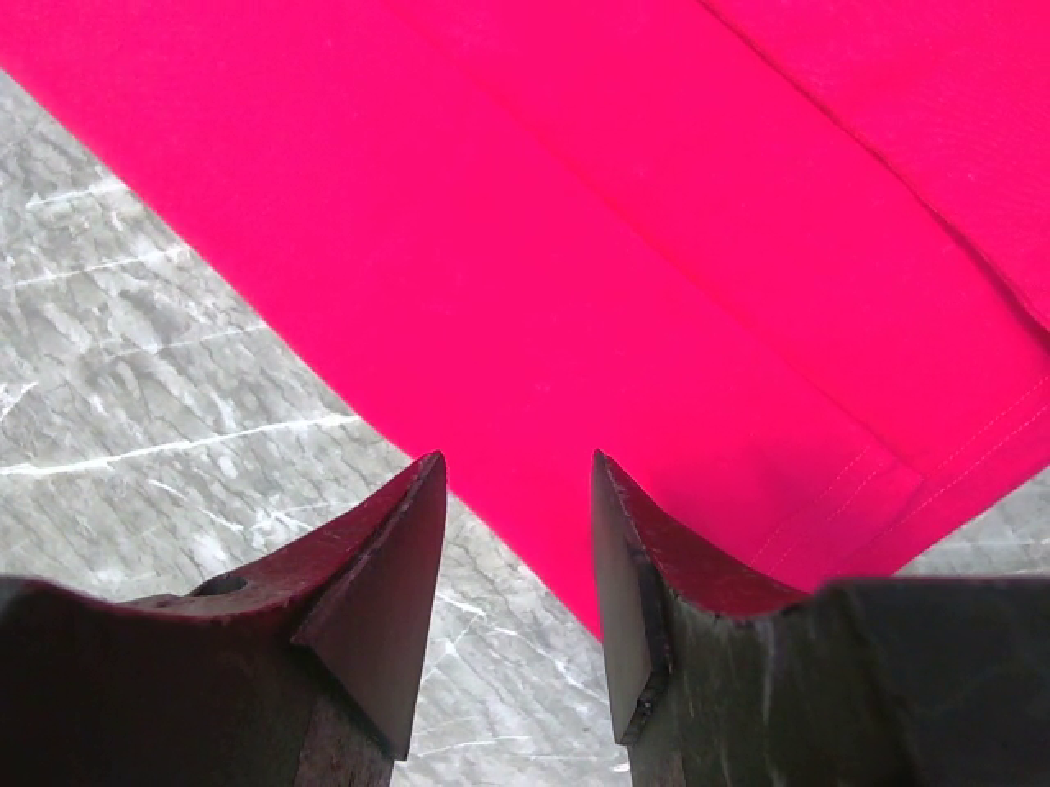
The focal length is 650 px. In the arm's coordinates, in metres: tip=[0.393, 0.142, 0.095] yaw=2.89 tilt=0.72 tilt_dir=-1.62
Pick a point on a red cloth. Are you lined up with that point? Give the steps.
Red cloth: pixel (552, 233)
Going straight down, the gripper lands at: (564, 404)
Gap right in the image ≈ -0.005 m
Gap up in the image ≈ 0.058 m
Image right, in the arm's axes = (cos(yaw), sin(yaw)) = (cos(2.89), sin(2.89)) = (-0.969, 0.249)
Image up, in the arm's axes = (-sin(yaw), cos(yaw)) = (-0.249, -0.969)
Move = gap right × image right + gap up × image up = -0.005 × (-0.969, 0.249) + 0.058 × (-0.249, -0.969) = (-0.010, -0.057) m
Target = tip + move = (0.393, 0.142) + (-0.010, -0.057) = (0.383, 0.085) m
Distance to move = √((-0.010)² + (-0.057)²) = 0.058 m
Lined up (within 0.02 m)? 0.058 ≥ 0.02, so no
